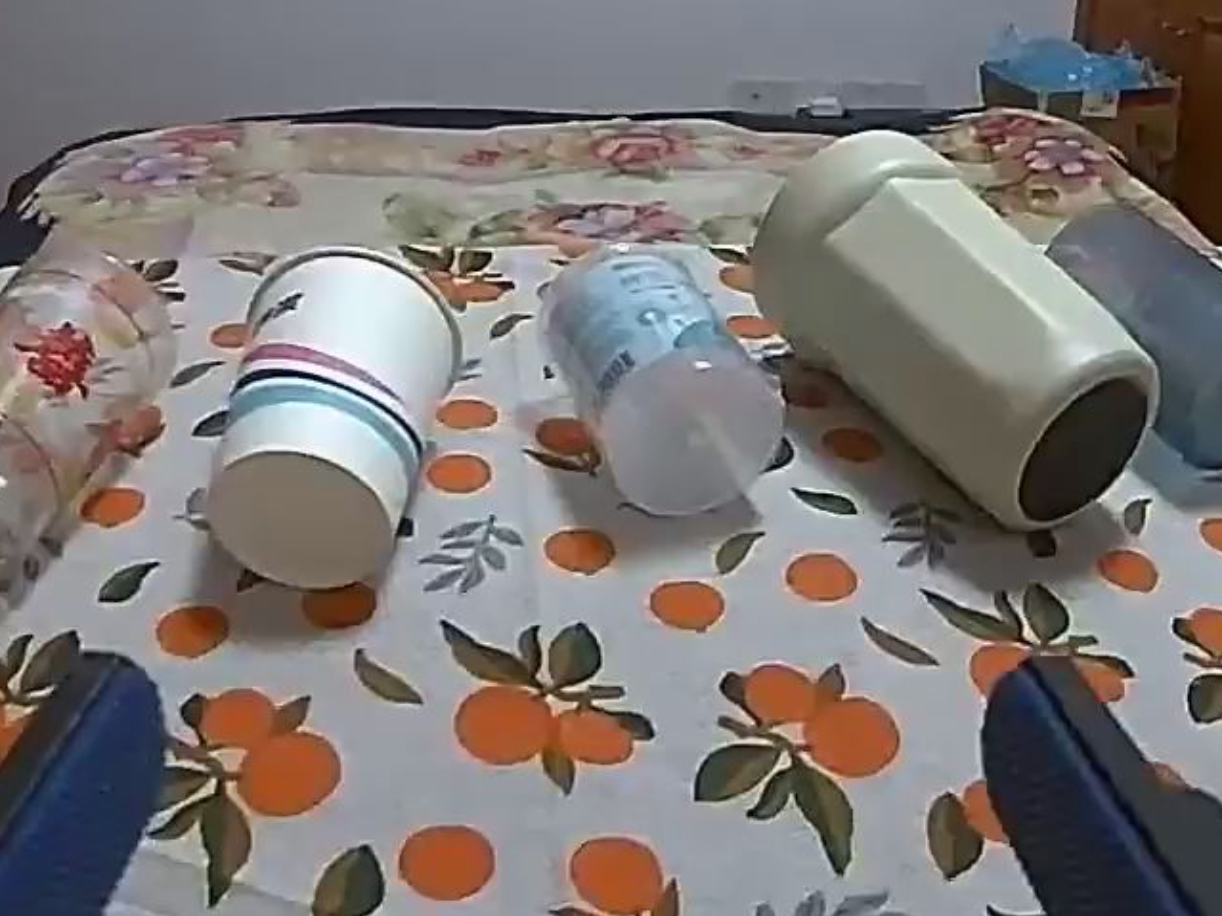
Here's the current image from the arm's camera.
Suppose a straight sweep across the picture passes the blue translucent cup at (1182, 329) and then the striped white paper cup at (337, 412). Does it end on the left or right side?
Left
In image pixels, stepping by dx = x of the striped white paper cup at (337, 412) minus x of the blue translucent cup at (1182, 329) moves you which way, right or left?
Left
